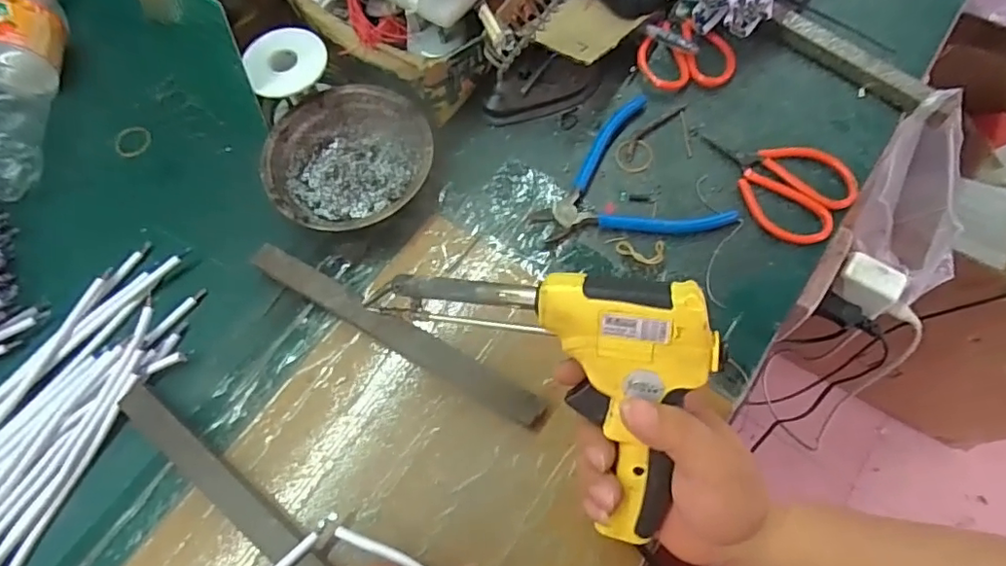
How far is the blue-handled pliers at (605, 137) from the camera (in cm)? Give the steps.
Edges: (529, 219), (739, 214)
Real size across the view ≈ 16.3 cm
Apparent size = √((739 - 529)² + (219 - 214)²) = 210 px
Focal length ≈ 570 px
Depth = focal length × real size / apparent size = 570 × 16.3 / 210 = 44.2 cm
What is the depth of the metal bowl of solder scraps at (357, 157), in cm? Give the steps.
Edges: (260, 157), (432, 157)
Real size across the view ≈ 13.6 cm
Apparent size = 432 - 260 = 172 px
Depth = focal length × real size / apparent size = 570 × 13.6 / 172 = 45.1 cm
